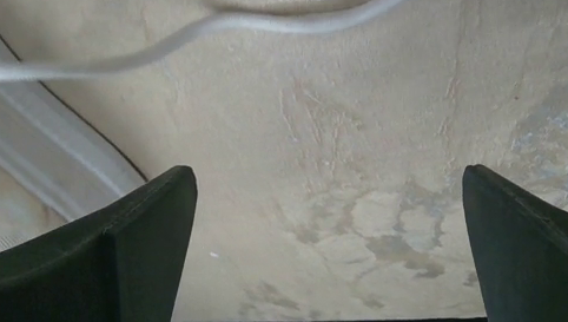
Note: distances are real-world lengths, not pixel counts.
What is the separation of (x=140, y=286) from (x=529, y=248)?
0.079 metres

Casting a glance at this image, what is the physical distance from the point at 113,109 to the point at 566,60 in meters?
0.195

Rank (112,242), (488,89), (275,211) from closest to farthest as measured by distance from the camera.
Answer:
(112,242)
(488,89)
(275,211)

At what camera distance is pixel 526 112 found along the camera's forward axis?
178mm

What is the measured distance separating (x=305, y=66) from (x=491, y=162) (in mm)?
86

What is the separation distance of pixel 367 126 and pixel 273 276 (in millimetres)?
169

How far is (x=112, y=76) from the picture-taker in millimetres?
230

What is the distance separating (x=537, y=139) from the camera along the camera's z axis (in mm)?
187

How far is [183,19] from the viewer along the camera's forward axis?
19.2cm

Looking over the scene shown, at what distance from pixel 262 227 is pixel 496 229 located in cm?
19.1

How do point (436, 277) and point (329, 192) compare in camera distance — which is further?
point (436, 277)

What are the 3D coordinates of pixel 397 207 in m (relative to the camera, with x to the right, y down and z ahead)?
(0.055, 0.022, 0.246)

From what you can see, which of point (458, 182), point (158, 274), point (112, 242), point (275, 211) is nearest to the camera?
point (112, 242)

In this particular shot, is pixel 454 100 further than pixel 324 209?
No

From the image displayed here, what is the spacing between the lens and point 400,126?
7.97 inches

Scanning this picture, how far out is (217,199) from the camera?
0.288m

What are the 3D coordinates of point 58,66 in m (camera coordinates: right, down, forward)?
(-0.100, -0.042, 0.235)

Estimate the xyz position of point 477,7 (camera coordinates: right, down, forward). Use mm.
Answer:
(61, -48, 152)

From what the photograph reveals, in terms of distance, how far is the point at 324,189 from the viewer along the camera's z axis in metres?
0.251

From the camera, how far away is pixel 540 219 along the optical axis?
97 mm

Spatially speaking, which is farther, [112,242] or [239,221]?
[239,221]

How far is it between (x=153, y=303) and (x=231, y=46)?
0.107 meters

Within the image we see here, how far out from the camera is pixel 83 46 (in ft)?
0.724
